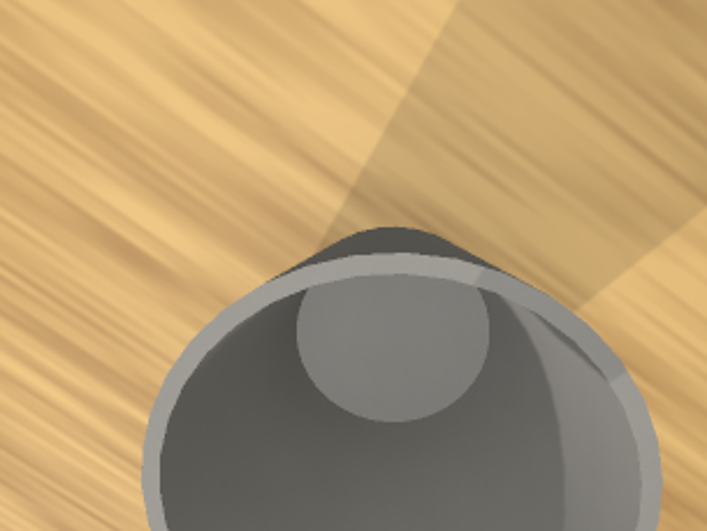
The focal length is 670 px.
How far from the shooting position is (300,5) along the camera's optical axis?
162mm

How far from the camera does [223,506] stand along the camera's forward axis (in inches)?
4.93

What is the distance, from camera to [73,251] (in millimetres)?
180

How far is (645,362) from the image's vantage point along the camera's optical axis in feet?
0.590

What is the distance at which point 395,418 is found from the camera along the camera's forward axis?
183mm

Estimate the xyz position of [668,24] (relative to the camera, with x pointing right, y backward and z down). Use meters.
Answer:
(0.071, -0.159, -0.054)

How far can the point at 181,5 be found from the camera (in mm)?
164

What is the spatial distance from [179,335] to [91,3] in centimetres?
8.6

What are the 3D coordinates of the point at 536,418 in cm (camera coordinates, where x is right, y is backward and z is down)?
(3.9, -14.3, 3.3)

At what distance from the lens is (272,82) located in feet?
0.547

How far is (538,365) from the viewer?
0.458ft

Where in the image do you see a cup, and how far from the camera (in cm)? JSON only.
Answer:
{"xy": [406, 451], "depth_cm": 17.2}
